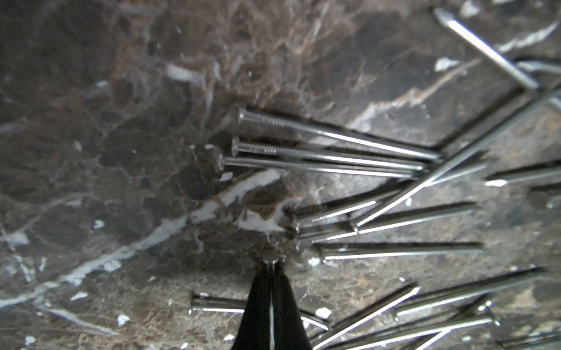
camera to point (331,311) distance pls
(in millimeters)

109 millimeters

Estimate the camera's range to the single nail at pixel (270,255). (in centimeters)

9.1 centimeters

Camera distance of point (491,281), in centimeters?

10.5 centimeters

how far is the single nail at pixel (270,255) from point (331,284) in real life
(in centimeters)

3.4 centimeters

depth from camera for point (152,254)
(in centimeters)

8.7 centimeters

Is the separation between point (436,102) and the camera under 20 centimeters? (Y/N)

Y

